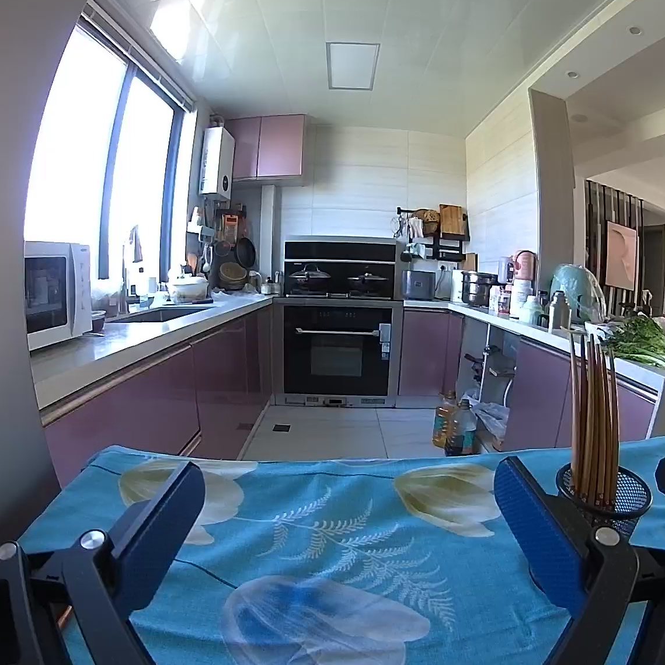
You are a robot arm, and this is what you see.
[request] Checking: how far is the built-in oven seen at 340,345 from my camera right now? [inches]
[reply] Around 99.3 inches.
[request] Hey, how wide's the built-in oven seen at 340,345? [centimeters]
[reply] Around 82.0 centimeters.
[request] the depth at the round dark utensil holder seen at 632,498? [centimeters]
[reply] Around 21.5 centimeters.
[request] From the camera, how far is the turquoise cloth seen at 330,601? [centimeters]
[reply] Around 23.5 centimeters.
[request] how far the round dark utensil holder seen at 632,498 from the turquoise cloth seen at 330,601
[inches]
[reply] Around 10.3 inches.
